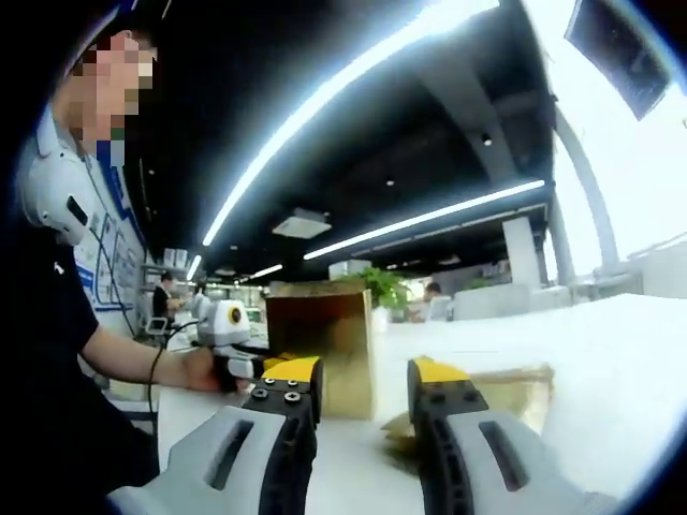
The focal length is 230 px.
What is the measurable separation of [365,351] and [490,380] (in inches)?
6.11

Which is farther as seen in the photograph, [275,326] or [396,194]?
[396,194]

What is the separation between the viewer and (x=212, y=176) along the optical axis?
9.110ft

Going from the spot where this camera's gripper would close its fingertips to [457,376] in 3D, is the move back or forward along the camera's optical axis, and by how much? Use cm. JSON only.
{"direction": "back", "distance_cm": 4.7}

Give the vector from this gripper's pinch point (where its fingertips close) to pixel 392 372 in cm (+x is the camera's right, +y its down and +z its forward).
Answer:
(4.8, 17.1, 27.6)

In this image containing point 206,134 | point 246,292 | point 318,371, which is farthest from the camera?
point 246,292

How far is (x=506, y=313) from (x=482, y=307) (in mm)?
150

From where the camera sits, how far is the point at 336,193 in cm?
370.5

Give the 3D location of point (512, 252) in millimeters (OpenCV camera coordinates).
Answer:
(3411, -105, 4376)

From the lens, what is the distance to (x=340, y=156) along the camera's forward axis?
2857mm

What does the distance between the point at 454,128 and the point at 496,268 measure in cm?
365.8

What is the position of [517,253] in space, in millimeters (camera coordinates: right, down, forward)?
(3525, -80, 4306)

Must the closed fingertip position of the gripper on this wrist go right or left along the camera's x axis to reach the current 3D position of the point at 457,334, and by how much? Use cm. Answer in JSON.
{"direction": "right", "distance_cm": 32.5}

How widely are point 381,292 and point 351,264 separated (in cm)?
465.6

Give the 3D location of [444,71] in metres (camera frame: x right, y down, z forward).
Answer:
(0.786, -1.766, 1.518)

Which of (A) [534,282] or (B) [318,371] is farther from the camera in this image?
(A) [534,282]

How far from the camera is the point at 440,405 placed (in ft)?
0.211

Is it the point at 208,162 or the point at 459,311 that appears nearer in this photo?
the point at 459,311

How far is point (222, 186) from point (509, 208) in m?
5.748

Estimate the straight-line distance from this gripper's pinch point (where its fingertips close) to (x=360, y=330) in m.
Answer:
0.109

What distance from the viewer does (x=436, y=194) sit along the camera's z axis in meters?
3.898

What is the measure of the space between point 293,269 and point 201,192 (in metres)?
3.105

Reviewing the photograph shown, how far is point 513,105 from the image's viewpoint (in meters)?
1.917

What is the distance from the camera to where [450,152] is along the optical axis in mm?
2835

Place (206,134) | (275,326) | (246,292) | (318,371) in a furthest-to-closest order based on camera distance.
(246,292)
(206,134)
(275,326)
(318,371)

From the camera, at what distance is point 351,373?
22.9cm

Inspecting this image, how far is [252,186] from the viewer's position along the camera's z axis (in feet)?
10.522
